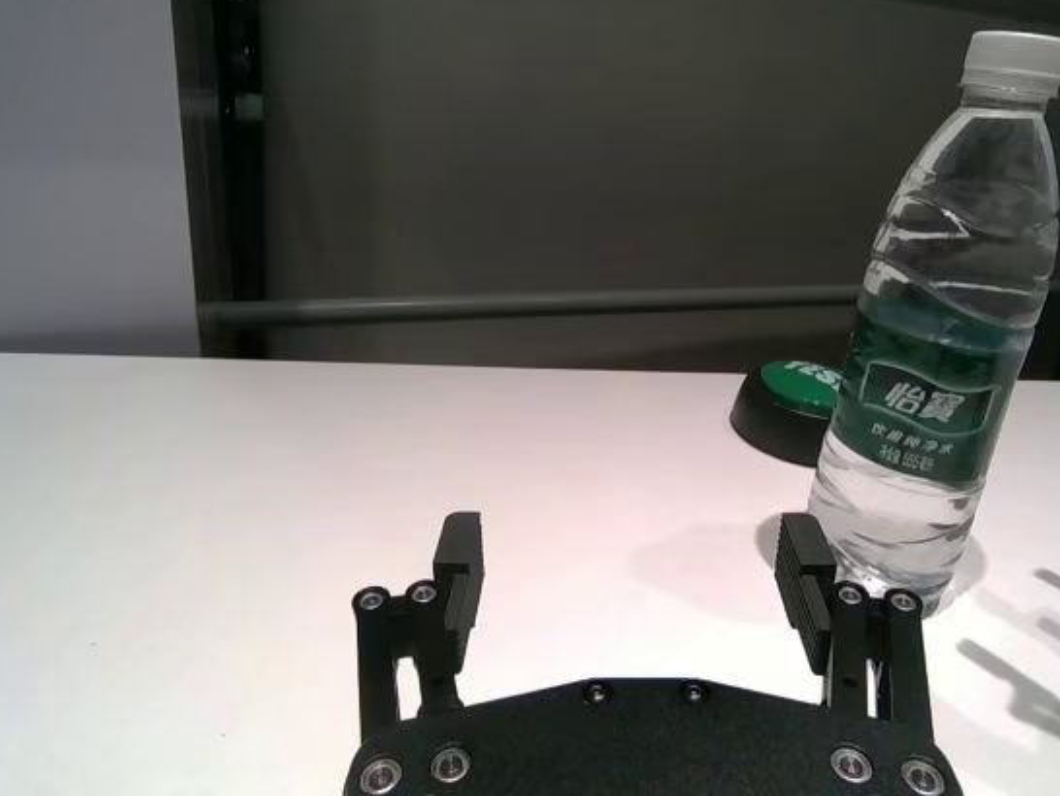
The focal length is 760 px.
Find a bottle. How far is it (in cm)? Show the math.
Location: (954, 290)
Opposite edges: (864, 282), (1032, 336)
Apparent size = √((1032 − 864)² + (336 − 282)²) = 176 px
Physical size ≈ 6.0 cm
Depth = focal length × physical size / apparent size = 760 × 6.0 / 176 = 25.9 cm
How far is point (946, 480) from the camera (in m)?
0.273
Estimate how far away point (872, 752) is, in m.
0.099
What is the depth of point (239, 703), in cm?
24.1
